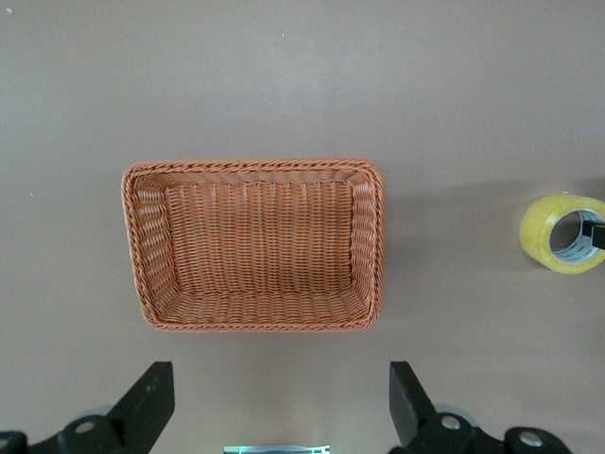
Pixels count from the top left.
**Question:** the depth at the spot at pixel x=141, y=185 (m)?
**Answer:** 0.486 m

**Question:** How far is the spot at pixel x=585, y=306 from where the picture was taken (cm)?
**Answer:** 57.5 cm

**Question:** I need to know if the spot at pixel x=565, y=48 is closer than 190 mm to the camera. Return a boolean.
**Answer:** false

